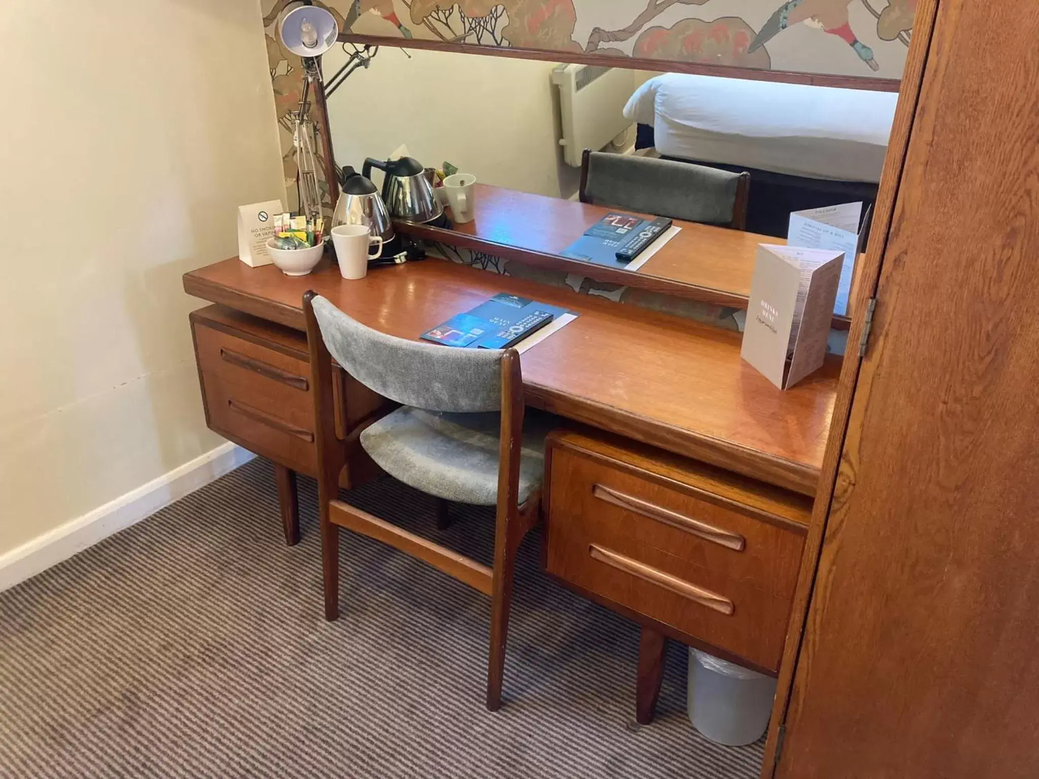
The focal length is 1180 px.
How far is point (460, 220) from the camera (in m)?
3.15
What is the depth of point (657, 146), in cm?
283.6
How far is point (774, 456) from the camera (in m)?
2.26
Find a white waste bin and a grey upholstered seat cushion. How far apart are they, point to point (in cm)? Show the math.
White waste bin: pixel (728, 699), depth ≈ 262.2 cm
Grey upholstered seat cushion: pixel (454, 452), depth ≈ 270.4 cm
Difference in the image plane ≈ 82.4 cm
Depth difference = 270.4 - 262.2 = 8.2 cm
Total distance = sqrt(difference in the image plane^2 + depth difference^2) = sqrt(82.4^2 + 8.2^2) = 82.8 cm
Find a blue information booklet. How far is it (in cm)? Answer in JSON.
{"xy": [494, 323], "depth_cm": 274.6}
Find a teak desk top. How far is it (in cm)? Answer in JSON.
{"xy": [584, 360], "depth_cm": 259.5}
